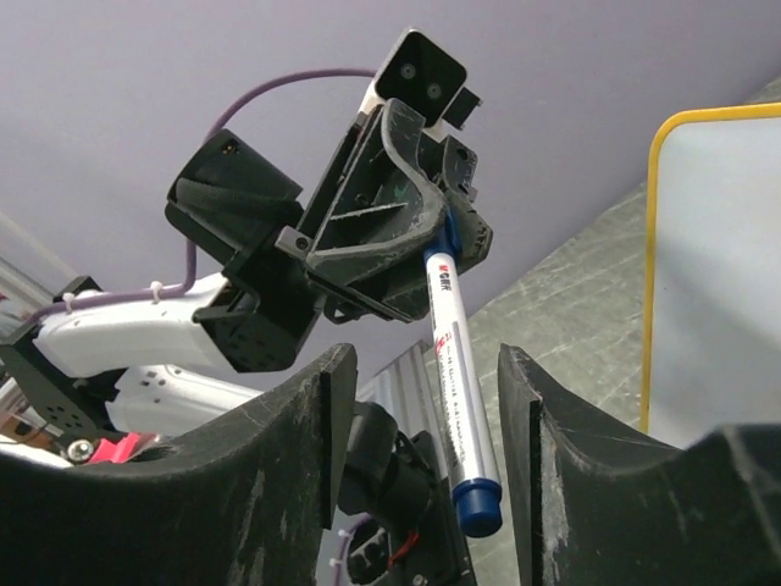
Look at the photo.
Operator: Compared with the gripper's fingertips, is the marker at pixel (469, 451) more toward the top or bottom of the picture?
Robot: bottom
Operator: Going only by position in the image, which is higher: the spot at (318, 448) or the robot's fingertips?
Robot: the robot's fingertips
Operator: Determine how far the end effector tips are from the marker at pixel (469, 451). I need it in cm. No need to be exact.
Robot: 4
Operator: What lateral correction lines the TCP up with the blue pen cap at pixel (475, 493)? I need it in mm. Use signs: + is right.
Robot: 11
